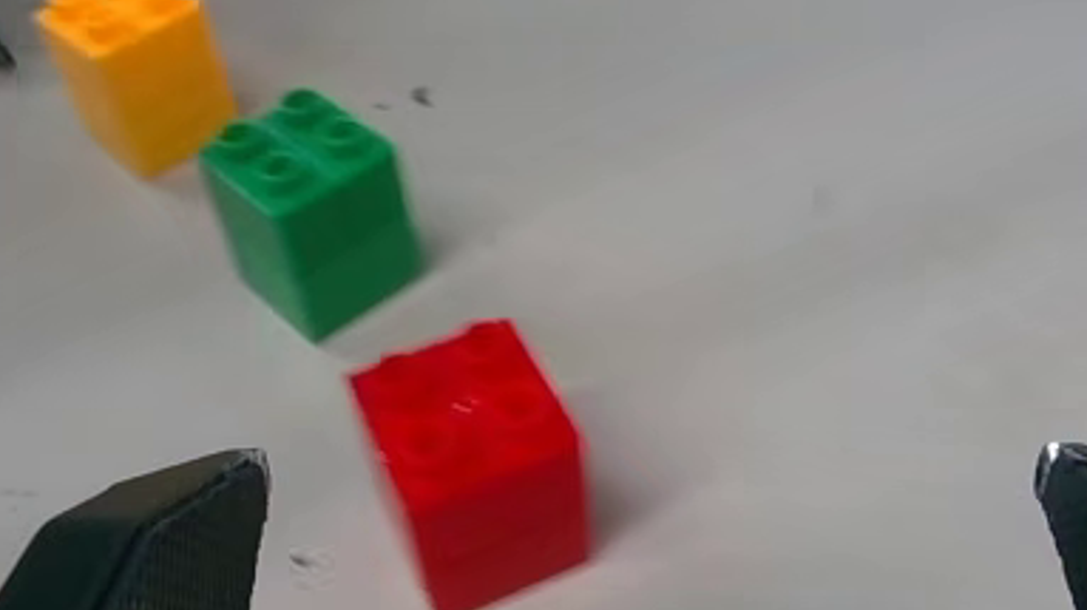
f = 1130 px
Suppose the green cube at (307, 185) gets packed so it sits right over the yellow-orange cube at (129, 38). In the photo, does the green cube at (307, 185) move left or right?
left
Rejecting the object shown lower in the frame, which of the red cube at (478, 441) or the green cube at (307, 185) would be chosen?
the green cube
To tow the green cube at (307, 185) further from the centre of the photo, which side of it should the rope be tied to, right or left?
left
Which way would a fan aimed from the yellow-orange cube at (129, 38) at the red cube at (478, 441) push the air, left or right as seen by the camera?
right
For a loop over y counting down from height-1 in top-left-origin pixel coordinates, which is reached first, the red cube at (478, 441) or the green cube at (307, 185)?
the red cube
